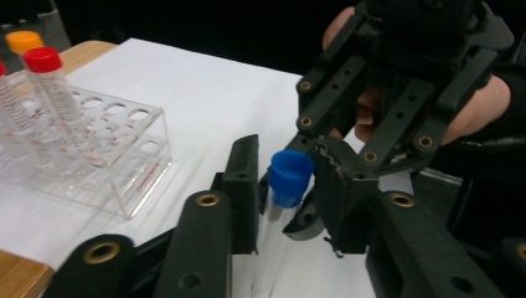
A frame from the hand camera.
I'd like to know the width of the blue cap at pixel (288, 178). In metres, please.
0.016 metres
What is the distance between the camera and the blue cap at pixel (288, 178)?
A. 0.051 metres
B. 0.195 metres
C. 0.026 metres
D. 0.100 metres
D.
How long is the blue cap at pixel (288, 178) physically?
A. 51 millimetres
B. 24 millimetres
B.
